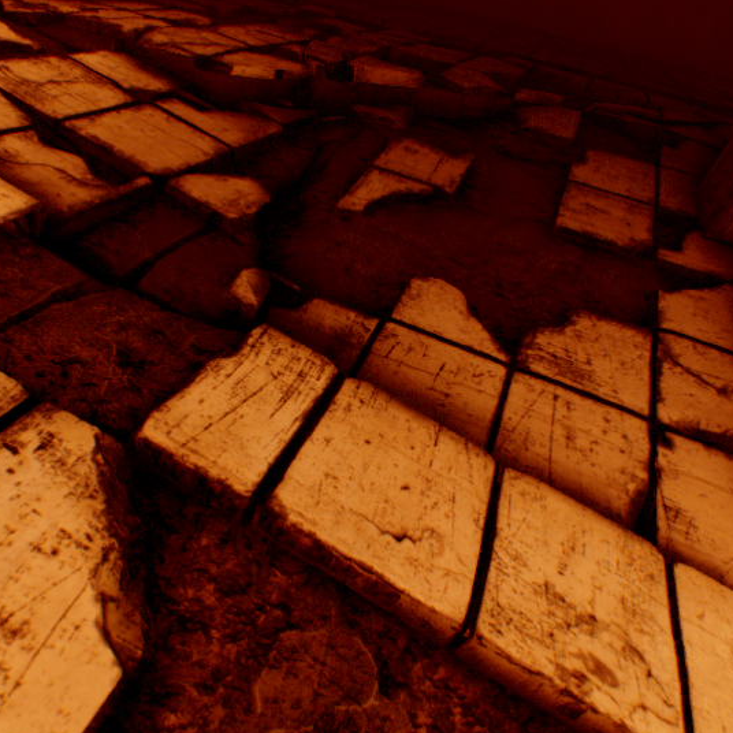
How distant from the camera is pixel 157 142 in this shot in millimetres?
2062

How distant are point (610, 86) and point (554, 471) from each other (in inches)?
180

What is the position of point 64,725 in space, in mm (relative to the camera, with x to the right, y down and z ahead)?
(-466, 555, 666)

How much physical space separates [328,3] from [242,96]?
3.89m

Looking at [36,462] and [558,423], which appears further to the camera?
[558,423]

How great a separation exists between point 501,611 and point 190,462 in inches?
31.6

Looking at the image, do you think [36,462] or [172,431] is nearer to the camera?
[36,462]

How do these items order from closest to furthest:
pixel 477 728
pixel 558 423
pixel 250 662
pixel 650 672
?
pixel 250 662 < pixel 477 728 < pixel 650 672 < pixel 558 423

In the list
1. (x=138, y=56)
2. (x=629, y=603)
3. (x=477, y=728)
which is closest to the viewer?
(x=477, y=728)

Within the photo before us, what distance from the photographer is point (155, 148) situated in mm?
2024

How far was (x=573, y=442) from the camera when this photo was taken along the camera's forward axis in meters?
1.61

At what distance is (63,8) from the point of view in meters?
2.92

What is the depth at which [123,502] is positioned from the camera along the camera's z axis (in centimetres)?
94

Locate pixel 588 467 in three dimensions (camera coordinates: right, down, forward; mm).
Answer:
(780, 354, 1557)

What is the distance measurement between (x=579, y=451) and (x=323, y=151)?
7.67ft

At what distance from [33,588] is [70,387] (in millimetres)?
520

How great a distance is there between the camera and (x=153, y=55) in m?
2.56

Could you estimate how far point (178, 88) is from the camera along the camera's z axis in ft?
8.26

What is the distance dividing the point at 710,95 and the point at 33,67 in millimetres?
6592

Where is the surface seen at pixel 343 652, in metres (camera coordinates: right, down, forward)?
(-0.05, 0.62, 0.94)

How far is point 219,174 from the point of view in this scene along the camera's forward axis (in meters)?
2.16

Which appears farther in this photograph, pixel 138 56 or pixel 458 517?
pixel 138 56

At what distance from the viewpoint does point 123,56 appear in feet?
8.31
